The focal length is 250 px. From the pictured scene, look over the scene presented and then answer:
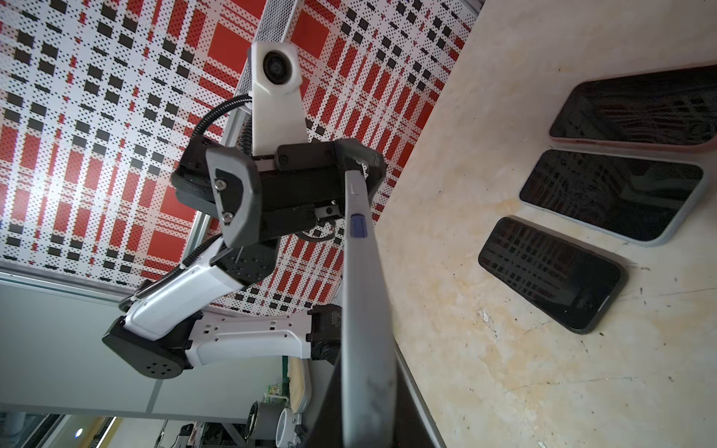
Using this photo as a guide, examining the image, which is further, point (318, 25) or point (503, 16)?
point (318, 25)

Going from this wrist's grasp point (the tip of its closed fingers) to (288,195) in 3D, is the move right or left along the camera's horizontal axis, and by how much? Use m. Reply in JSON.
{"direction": "left", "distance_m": 0.062}

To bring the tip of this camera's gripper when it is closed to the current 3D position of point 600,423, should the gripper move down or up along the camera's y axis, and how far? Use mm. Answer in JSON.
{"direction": "down", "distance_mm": 113}

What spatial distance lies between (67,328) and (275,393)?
56.5 centimetres

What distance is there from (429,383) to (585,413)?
0.646ft

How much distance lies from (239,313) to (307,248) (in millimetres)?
276

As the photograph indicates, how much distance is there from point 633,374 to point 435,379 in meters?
0.226

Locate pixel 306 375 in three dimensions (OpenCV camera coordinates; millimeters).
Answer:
(-162, 421, 721)

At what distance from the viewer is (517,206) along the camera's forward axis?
35.1 centimetres

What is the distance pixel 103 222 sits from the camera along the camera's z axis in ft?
1.930

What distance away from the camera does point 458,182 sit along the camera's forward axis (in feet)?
1.554

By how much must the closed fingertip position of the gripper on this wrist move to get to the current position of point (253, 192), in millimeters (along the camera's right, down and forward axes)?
(-58, -64, 42)

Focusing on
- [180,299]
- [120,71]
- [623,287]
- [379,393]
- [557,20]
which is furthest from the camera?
[120,71]

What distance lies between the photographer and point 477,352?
0.329 m

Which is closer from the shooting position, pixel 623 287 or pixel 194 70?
pixel 623 287

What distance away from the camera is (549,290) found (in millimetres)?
272

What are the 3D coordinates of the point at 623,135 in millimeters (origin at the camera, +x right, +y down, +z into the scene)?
(272, -81, 262)

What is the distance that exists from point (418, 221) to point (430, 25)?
491 millimetres

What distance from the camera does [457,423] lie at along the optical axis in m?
0.320

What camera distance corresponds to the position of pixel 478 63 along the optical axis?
0.546 m

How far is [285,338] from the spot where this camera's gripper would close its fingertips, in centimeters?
37.9

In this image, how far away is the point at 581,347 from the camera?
0.241 meters

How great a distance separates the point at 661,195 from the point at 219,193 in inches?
14.45

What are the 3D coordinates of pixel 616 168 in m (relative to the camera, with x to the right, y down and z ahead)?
(0.260, -0.049, 0.257)

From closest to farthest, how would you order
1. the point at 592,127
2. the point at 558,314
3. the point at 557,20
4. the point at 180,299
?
the point at 558,314 → the point at 592,127 → the point at 180,299 → the point at 557,20

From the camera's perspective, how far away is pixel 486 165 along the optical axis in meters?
0.426
